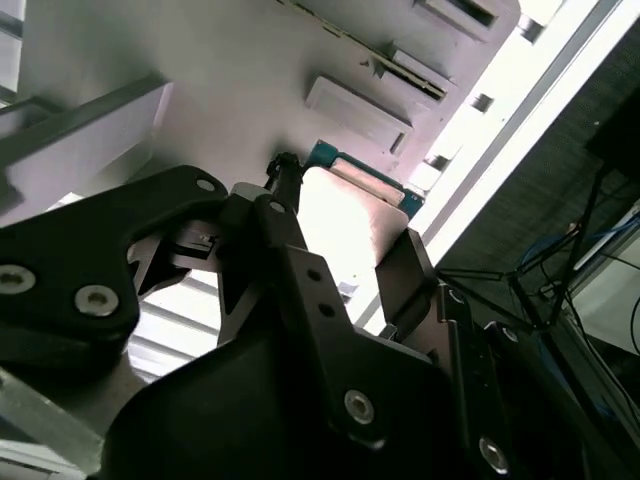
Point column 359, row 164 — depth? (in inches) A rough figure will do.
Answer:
6 in
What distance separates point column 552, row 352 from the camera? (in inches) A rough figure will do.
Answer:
36 in
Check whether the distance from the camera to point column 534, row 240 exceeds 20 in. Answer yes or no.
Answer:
yes
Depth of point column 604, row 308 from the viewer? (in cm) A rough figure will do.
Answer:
118 cm
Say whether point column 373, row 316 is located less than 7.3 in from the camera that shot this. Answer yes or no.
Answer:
no
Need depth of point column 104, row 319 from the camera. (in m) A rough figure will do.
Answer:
0.06 m
